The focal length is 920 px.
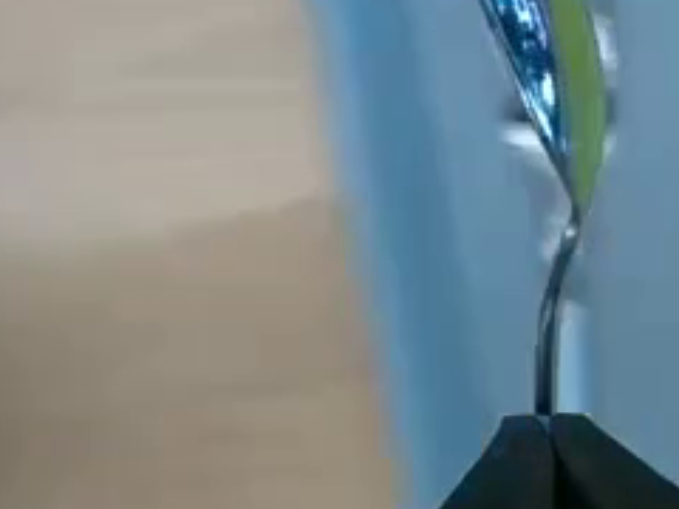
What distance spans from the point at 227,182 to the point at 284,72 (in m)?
0.034

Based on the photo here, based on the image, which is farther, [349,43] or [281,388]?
[281,388]

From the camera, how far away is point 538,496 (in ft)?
0.260

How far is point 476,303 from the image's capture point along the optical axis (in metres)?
0.241

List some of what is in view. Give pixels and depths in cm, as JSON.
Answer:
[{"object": "silver bowl", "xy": [519, 9], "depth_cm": 11.6}]

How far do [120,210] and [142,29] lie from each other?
0.164ft

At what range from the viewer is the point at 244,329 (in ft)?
0.855

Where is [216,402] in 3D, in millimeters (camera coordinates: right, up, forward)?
(-34, -43, 265)

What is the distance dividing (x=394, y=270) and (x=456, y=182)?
0.098 ft

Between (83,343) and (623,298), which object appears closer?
(623,298)

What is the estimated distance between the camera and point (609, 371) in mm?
234

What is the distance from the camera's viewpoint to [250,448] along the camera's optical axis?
26.4cm

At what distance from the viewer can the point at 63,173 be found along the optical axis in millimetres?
270

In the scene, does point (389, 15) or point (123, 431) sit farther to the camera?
point (123, 431)

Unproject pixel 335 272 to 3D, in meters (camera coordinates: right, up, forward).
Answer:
(0.000, -0.005, 0.252)

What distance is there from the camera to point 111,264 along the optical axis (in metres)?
0.269

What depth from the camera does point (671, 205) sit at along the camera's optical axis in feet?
0.740

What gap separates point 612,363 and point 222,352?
10.8 cm
